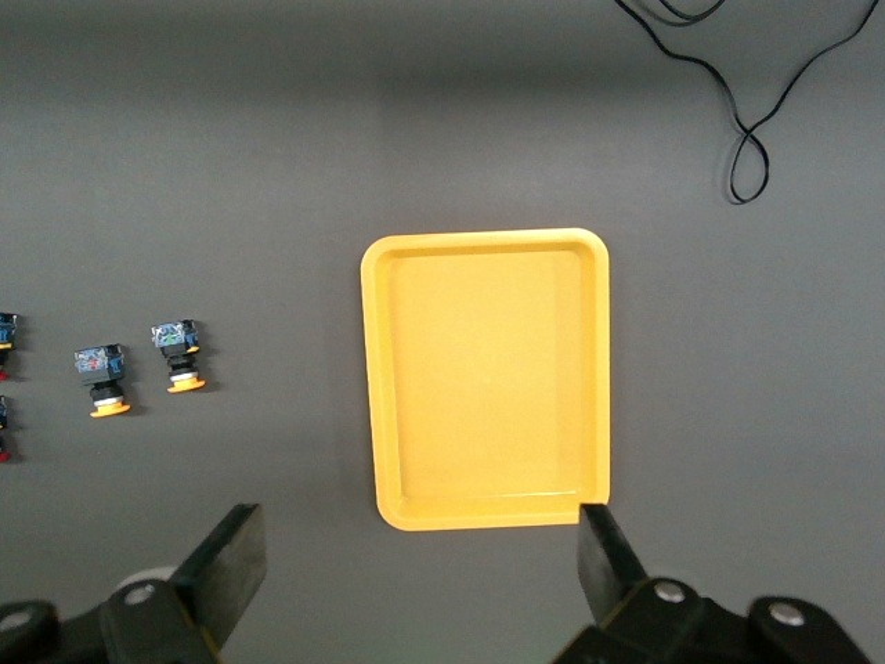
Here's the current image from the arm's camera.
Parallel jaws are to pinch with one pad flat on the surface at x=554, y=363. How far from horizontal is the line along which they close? 90°
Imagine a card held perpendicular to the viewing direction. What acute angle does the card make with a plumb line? 82°
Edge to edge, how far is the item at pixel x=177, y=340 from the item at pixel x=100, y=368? 55 mm
